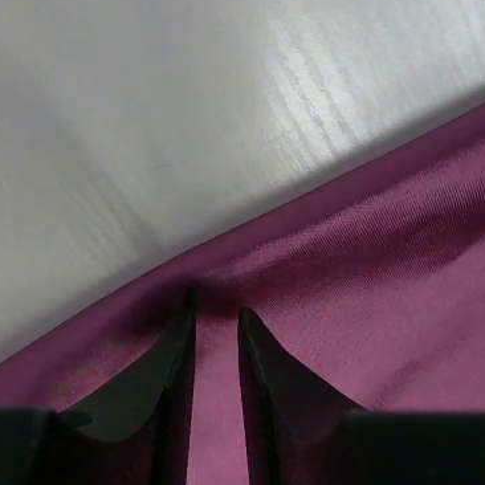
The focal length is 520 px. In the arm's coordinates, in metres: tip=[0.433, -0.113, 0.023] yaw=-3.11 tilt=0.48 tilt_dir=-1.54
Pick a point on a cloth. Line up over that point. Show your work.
Cloth: pixel (465, 274)
Where the gripper would land: (214, 317)
Offset right in the image: about 0.072 m
Offset up in the image: about 0.013 m
Image right, in the arm's axes = (cos(yaw), sin(yaw)) = (cos(-3.11), sin(-3.11)) = (-1.000, -0.032)
Image up, in the arm's axes = (-sin(yaw), cos(yaw)) = (0.032, -1.000)
Move = offset right * image right + offset up * image up = 0.072 * (-1.000, -0.032) + 0.013 * (0.032, -1.000) = (-0.072, -0.015) m
Goal = tip + move = (0.433, -0.113) + (-0.072, -0.015) = (0.361, -0.128) m
Length of the move = sqrt((-0.072)^2 + (-0.015)^2) = 0.074 m
Already lined up (within 0.02 m)? 0.074 >= 0.02, so no
